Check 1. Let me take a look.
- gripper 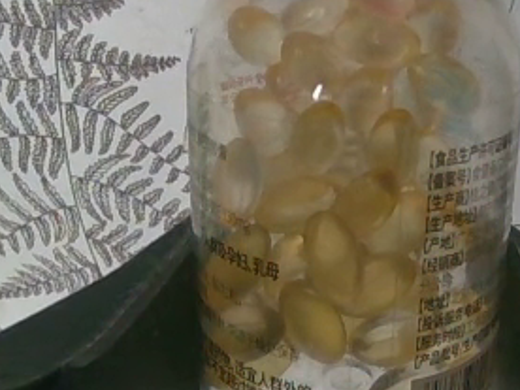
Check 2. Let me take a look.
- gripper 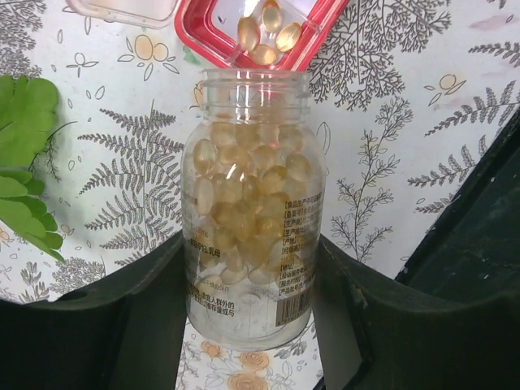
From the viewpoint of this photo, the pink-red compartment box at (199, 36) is 156 mm away.
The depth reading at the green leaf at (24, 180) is 200 mm.
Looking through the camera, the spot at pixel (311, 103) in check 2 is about 174 mm away.
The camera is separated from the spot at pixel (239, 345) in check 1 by 109 mm.
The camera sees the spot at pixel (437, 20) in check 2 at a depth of 148 mm.
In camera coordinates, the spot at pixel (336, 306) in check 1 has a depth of 101 mm.
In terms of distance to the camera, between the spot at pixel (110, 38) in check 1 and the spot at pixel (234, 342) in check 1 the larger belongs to the spot at pixel (110, 38) in check 1.
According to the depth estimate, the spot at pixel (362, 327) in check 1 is 101 mm from the camera.
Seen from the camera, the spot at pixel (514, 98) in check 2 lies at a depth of 157 mm.
